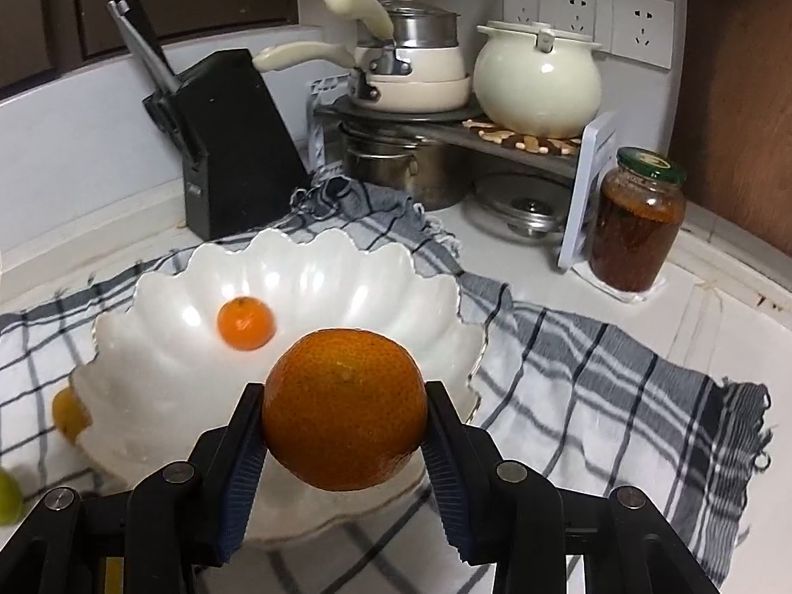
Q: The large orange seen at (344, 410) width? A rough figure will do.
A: 4 cm
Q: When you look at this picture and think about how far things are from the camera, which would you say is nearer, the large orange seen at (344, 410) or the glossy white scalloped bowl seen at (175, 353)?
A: The large orange
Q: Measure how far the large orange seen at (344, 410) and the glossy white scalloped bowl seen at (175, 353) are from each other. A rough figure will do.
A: 28 cm
